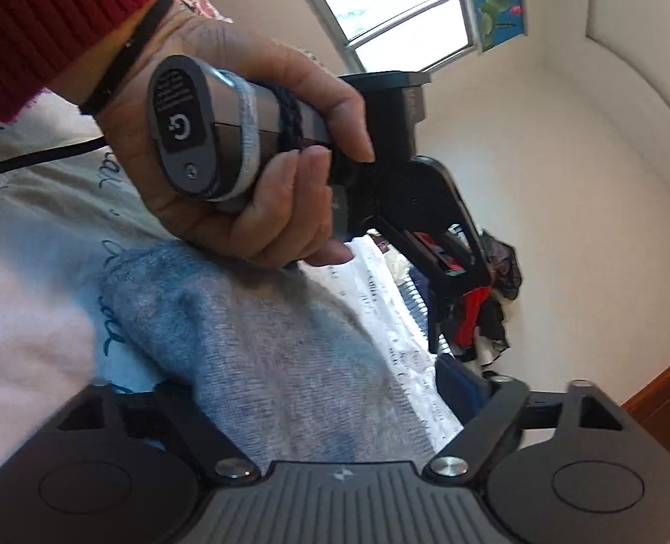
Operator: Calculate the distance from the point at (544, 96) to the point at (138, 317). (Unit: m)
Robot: 3.429 meters.
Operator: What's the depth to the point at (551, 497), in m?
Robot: 0.043 meters.
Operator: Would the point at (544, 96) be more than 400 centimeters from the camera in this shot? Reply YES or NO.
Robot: NO.
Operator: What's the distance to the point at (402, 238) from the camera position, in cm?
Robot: 20.5 centimeters.
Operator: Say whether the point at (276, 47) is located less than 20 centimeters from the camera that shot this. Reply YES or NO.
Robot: YES.
